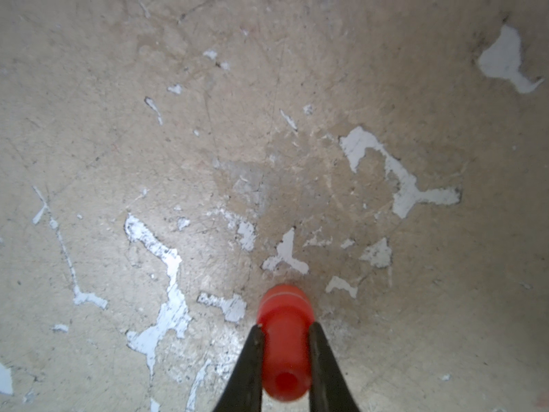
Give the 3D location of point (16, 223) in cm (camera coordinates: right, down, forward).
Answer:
(-11.5, 0.7, 10.7)

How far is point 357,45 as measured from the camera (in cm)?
9.7

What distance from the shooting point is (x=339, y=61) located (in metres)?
0.098

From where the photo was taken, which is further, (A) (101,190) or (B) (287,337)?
(A) (101,190)

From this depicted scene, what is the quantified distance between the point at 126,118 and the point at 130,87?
0.040 ft

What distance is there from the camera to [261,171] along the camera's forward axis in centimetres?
10.4

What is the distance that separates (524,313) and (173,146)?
18.9cm

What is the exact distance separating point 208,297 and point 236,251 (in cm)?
2.5

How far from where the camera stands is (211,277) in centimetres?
11.1

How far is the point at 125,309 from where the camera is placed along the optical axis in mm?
113

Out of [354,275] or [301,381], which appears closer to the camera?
[301,381]

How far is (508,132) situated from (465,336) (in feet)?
0.315

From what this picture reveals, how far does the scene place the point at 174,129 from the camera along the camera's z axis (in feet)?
0.334

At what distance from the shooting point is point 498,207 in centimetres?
10.7

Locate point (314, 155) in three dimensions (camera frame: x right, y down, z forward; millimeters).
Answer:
(18, -21, 103)

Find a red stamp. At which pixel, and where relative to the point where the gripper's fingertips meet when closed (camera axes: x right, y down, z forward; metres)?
(284,356), offset (-0.001, -0.004, -0.019)

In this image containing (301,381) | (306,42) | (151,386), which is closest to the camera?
(301,381)

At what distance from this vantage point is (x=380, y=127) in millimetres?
102
